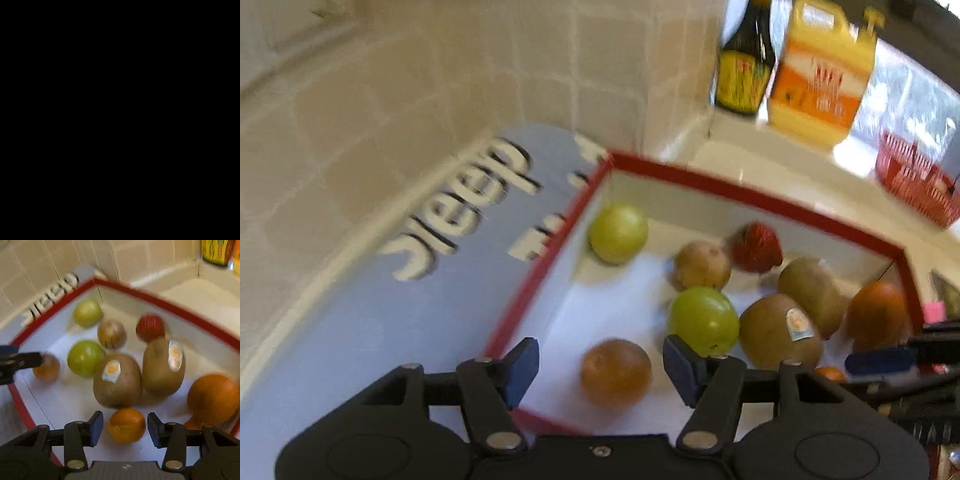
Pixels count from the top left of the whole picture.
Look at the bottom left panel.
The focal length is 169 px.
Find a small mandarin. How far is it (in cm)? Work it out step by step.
Location: (126, 425)
Endpoints: (127, 407), (127, 443)
Apparent size = 443 - 407 = 36 px
Physical size ≈ 3.1 cm
Distance = focal length * physical size / apparent size = 169 * 3.1 / 36 = 14.6 cm
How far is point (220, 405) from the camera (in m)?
0.13
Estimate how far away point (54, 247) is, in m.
0.30
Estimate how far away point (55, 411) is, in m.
0.22
